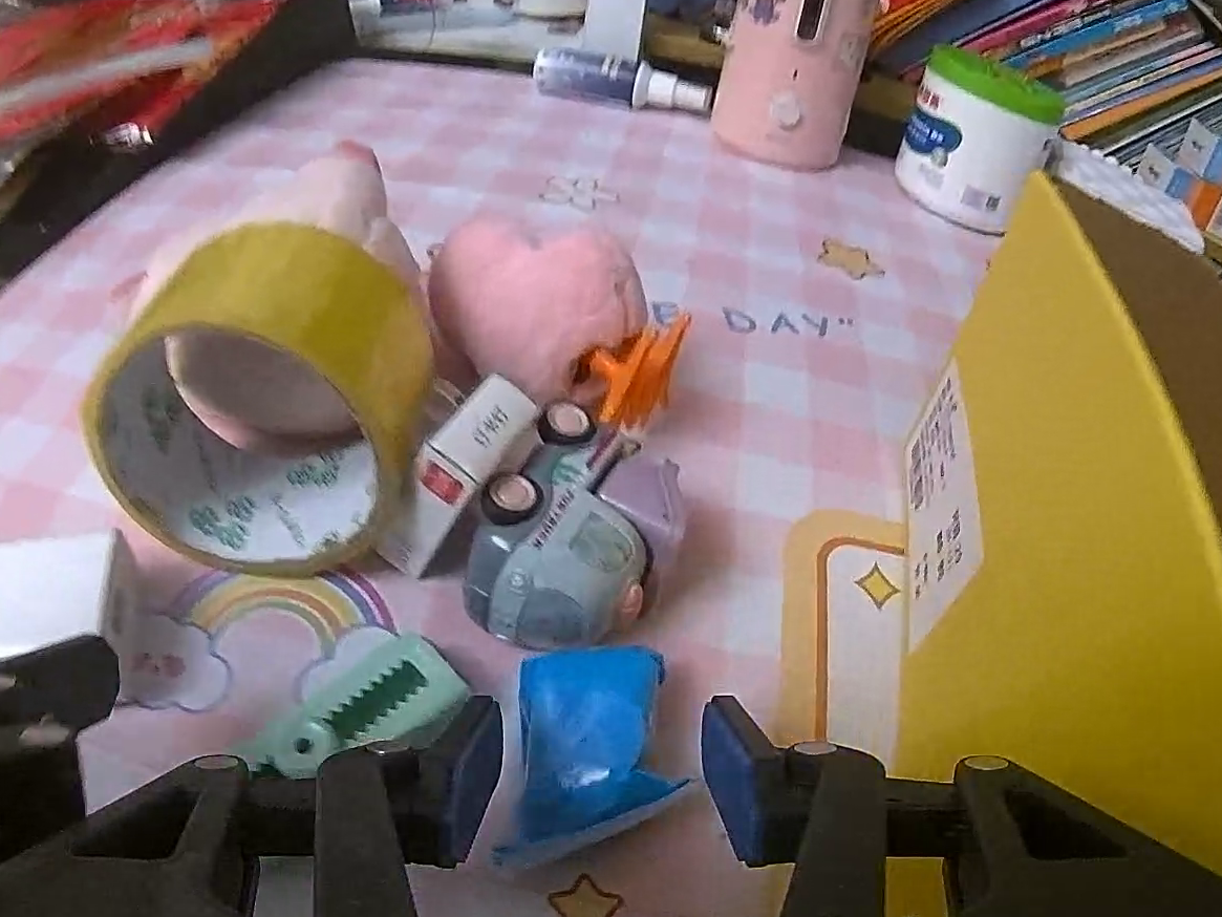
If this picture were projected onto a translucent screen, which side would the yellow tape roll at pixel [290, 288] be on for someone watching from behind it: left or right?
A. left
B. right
B

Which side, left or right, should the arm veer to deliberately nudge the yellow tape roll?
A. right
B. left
B

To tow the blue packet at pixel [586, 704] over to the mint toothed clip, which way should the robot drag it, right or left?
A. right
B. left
B

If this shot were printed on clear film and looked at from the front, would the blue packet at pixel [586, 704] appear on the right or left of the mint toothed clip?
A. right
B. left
A

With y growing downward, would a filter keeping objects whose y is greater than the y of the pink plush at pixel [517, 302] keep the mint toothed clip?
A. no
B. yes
B

